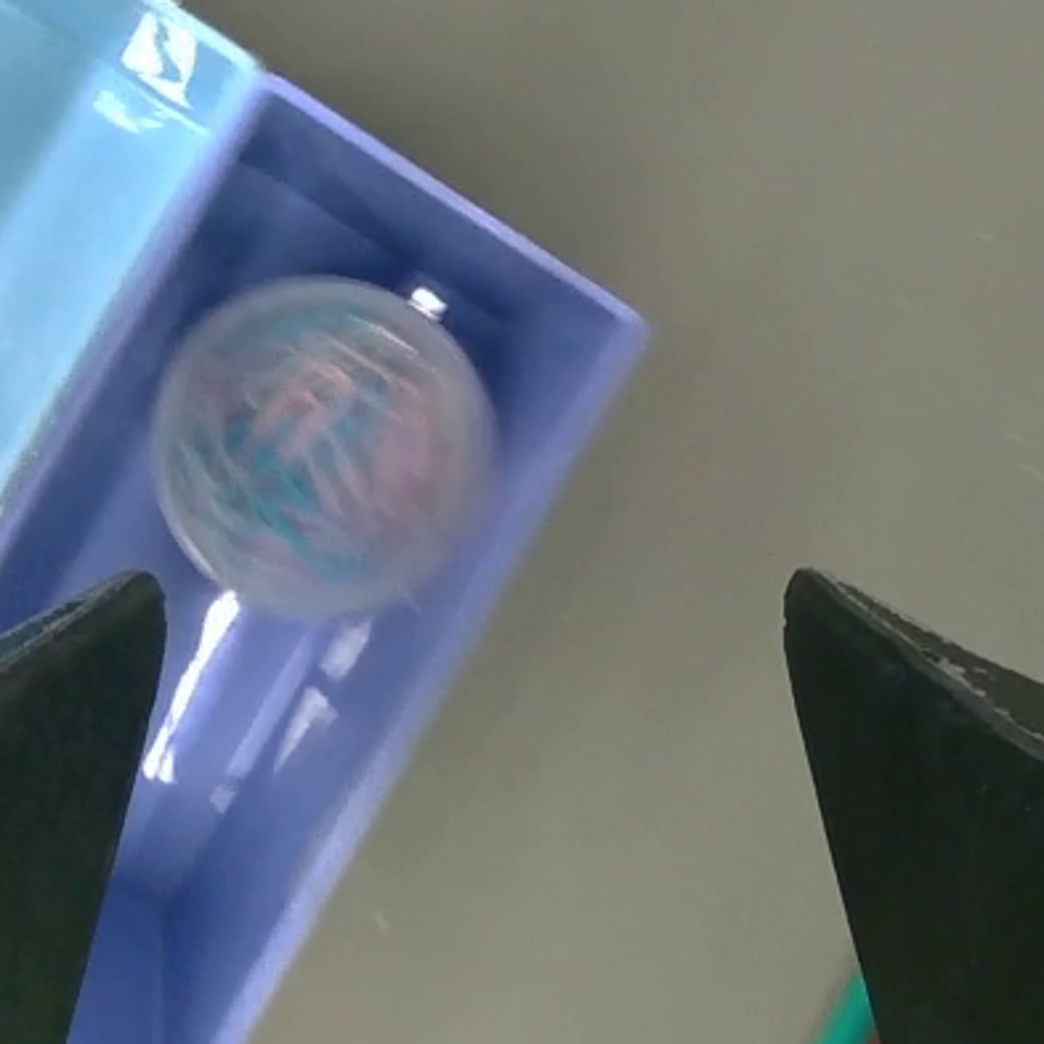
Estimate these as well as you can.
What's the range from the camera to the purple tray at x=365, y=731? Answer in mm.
188 mm.
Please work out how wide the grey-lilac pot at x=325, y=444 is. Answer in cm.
6.0 cm.
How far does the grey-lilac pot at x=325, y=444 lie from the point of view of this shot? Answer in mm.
195 mm.
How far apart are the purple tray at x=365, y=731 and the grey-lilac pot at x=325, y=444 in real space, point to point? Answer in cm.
5.3 cm.
